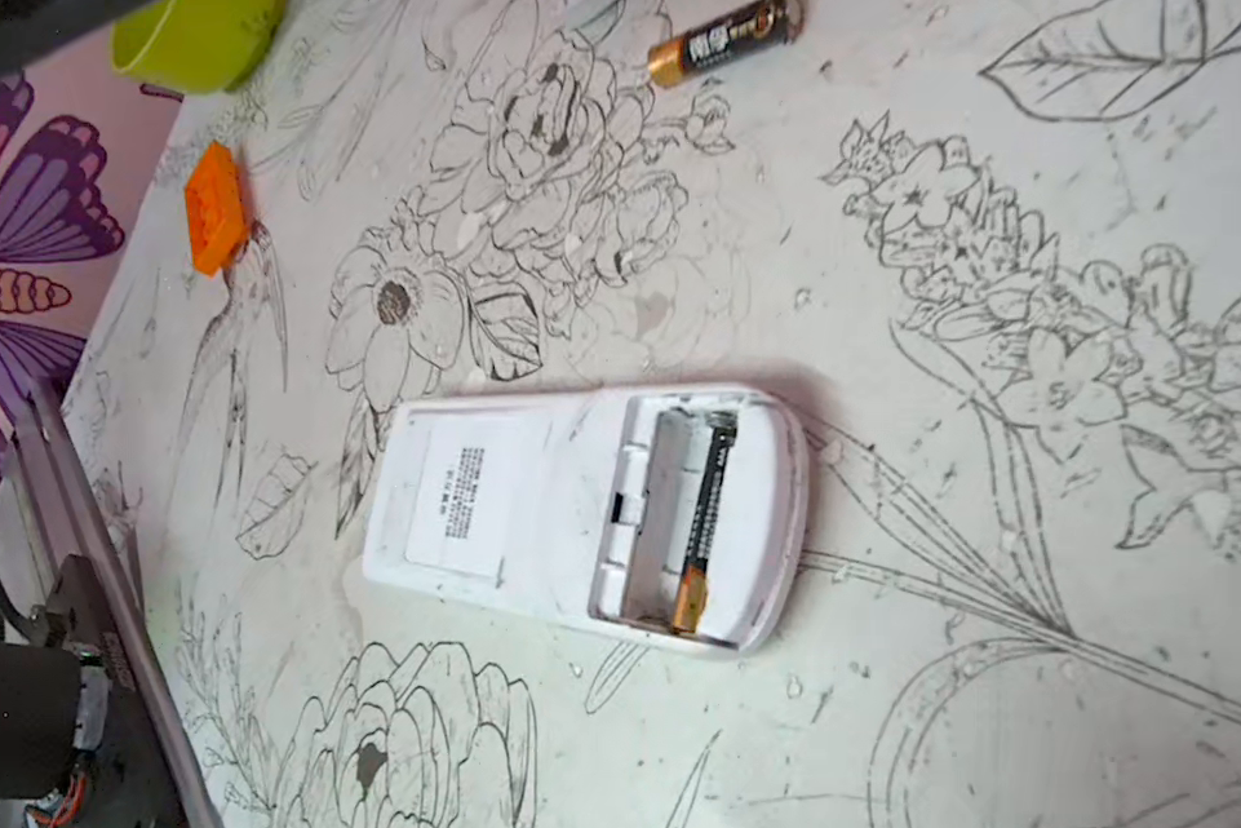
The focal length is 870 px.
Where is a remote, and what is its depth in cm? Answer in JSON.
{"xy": [514, 508], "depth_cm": 22.5}
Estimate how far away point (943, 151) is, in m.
0.184
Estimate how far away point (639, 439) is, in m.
0.202
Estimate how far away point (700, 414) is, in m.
0.194
